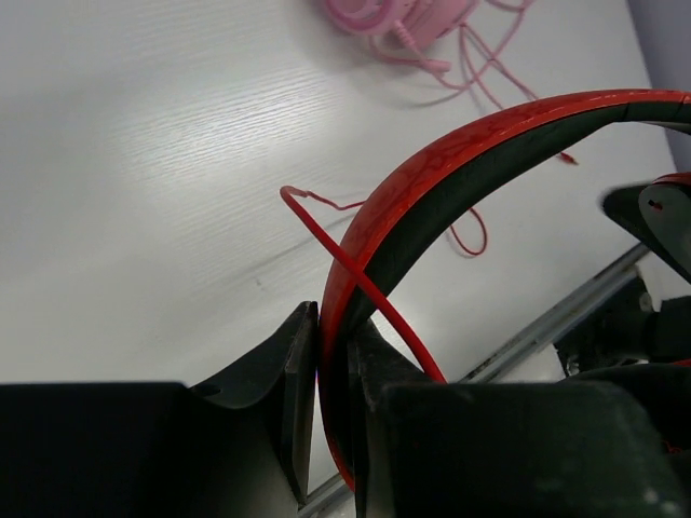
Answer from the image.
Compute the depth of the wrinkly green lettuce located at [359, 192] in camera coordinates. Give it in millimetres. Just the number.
not in the image
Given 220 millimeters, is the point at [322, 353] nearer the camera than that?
yes
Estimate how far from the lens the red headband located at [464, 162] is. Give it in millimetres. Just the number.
105
